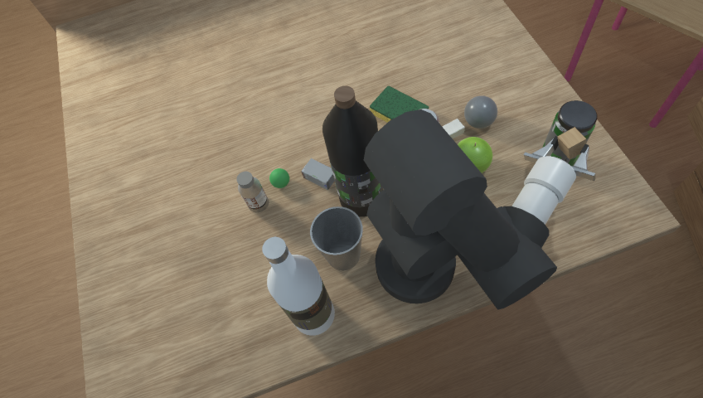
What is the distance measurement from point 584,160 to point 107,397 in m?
0.89

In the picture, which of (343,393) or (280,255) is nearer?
(280,255)

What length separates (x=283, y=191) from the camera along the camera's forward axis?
3.324 feet

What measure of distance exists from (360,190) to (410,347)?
93.5 cm

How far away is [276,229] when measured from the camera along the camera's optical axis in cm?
97.3

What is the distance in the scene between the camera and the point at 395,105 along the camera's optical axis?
3.472ft

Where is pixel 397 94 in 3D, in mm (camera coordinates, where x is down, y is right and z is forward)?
(-227, 99, 1073)

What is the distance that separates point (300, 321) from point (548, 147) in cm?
49.9

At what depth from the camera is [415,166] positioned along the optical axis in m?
0.58

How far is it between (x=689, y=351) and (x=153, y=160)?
1.66m

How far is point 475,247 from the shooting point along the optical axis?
681 millimetres

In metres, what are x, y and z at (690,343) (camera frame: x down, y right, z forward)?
(0.456, 1.069, 1.562)

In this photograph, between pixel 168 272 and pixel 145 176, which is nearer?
pixel 168 272

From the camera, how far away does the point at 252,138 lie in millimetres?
1085

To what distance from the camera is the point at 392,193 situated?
1.995 ft

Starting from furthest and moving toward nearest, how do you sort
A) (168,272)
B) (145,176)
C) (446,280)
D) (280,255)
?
(145,176) > (168,272) > (446,280) > (280,255)

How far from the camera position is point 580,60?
84.53 inches

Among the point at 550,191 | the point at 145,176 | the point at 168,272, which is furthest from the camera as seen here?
the point at 145,176

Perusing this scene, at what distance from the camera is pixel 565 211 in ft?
3.06

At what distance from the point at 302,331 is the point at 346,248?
17.5cm

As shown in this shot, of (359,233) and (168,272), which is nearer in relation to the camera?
(359,233)

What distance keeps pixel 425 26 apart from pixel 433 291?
67.4cm

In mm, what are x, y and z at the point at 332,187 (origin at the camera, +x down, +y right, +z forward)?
(-23, -38, 1006)
